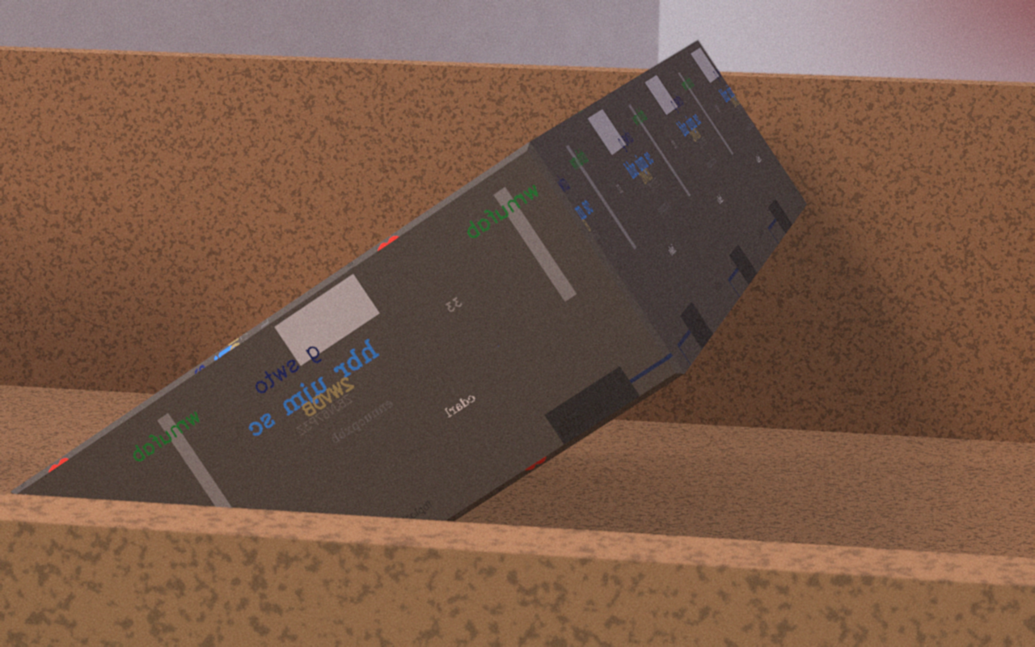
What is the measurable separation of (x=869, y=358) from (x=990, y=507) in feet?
0.219

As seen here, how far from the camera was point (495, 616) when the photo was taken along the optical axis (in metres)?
0.232

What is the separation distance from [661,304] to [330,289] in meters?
0.045

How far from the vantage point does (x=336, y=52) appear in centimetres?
493.0

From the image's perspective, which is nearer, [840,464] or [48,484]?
[48,484]

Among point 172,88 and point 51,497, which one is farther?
point 172,88

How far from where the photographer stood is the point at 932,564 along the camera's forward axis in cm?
23.0

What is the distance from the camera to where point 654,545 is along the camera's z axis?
234mm

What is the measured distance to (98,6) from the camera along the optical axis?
449.5cm

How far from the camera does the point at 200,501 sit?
0.422m

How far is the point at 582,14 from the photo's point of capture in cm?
544.4

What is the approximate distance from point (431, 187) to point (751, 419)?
0.267 feet

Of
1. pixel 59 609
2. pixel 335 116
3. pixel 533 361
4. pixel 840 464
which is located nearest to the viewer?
pixel 59 609

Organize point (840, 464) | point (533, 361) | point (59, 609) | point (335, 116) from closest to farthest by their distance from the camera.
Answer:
1. point (59, 609)
2. point (533, 361)
3. point (840, 464)
4. point (335, 116)

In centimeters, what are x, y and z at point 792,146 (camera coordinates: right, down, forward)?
(5.5, -3.6, 61.5)

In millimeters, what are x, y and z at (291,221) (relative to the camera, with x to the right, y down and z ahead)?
(-47, -21, 638)

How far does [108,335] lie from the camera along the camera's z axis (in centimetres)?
64.9

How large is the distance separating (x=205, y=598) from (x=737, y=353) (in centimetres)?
39.5

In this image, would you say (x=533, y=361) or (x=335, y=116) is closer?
(x=533, y=361)

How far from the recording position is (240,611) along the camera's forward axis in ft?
0.774

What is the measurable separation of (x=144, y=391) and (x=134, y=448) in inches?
9.01

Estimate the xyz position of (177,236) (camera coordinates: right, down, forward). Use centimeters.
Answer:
(-7.2, -1.8, 64.3)

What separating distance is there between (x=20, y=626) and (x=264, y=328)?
0.585 ft
